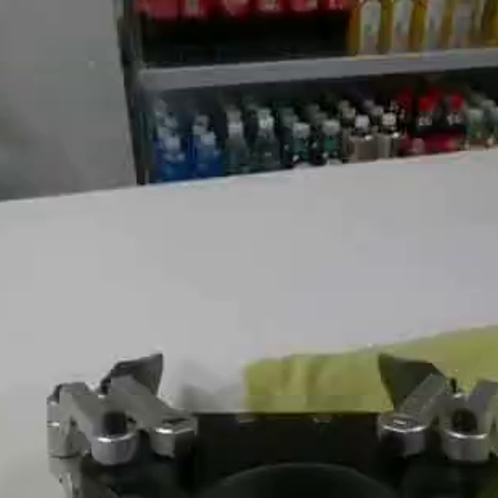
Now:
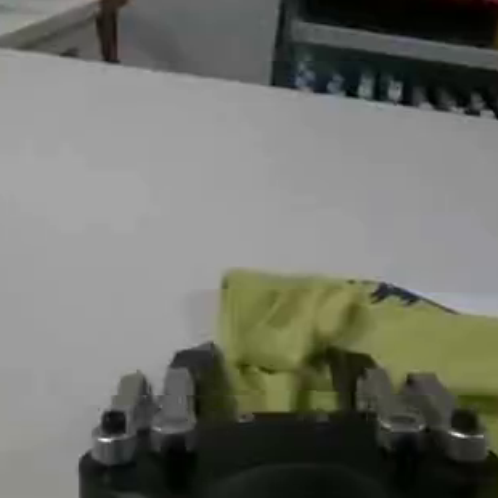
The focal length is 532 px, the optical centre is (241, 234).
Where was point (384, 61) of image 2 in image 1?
[244, 89]
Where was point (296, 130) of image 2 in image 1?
[225, 254]
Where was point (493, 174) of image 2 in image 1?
[497, 246]
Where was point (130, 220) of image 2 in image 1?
out of view
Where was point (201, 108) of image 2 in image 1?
[79, 254]
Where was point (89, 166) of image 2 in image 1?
out of view
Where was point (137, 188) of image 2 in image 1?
[21, 497]
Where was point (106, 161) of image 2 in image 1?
out of view
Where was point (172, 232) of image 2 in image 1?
out of view
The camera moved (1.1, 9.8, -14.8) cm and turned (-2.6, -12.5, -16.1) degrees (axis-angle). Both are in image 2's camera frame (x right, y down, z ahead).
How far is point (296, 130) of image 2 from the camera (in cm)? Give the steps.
Same point in image 1: (225, 254)
Lens distortion: small
Corrected for the turn = (225, 254) rotated by (2.6, 12.5, 16.1) degrees = (339, 241)
Disparity in y = 241 - 130 = 111 px
Pixels from centre = 241 - 234 = 7 px
Depth = (focal length * move down - pixels from centre * move ahead) / disparity = (532 * 9.8 - 7 * (-14.8)) / 111 = (5213.6 - (-103.6)) / 111 = 5317.2 / 111 = 47.9 cm
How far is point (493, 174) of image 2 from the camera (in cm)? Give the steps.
Same point in image 1: (497, 246)
Lens distortion: small
Corrected for the turn = (497, 246) rotated by (2.6, 12.5, 16.1) degrees = (644, 320)
Disparity in x = 644 - 493 = 151 px
Pixels from centre = 644 - 241 = 403 px
Depth = (focal length * move right - pixels from centre * move ahead) / disparity = (532 * 1.1 - 403 * (-14.8)) / 151 = (585.2 - (-5964.4)) / 151 = 6549.6 / 151 = 43.4 cm
